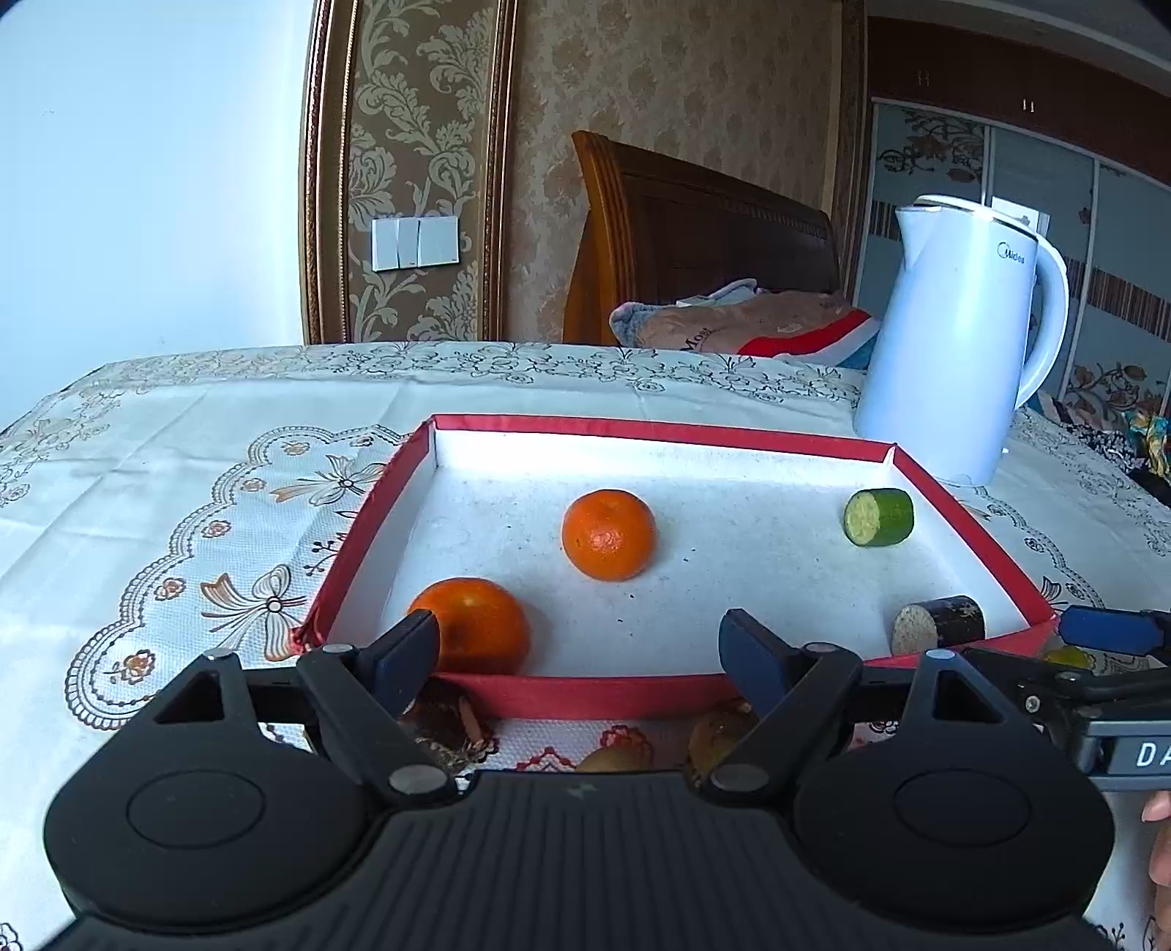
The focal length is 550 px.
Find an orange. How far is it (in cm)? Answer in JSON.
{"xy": [607, 529], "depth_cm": 23.7}
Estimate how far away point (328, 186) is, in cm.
69.0
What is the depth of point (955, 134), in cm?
230.6
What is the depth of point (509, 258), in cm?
107.0
